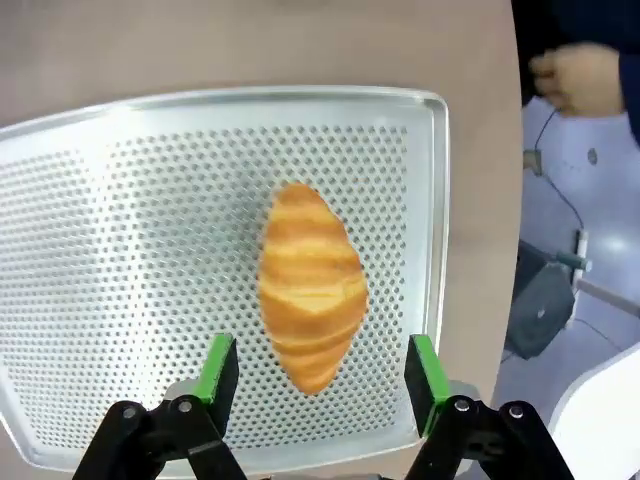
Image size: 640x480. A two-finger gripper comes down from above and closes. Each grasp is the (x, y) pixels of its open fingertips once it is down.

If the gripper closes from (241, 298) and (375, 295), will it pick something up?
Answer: Yes

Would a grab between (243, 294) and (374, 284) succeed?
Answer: Yes

